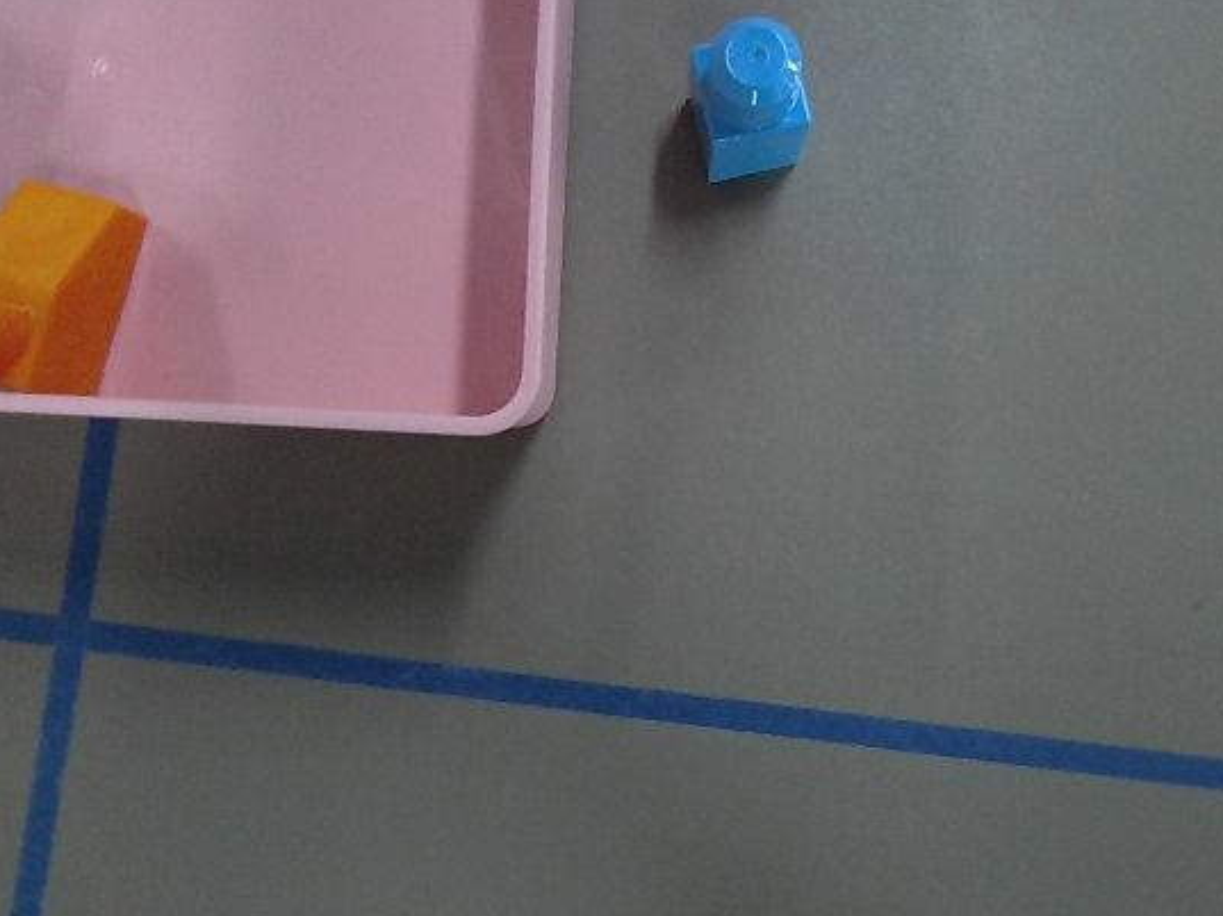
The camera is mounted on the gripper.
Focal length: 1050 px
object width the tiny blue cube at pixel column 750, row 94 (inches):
1.3
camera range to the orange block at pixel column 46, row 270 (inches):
12.2
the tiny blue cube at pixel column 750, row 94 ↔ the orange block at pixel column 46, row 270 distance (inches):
8.4
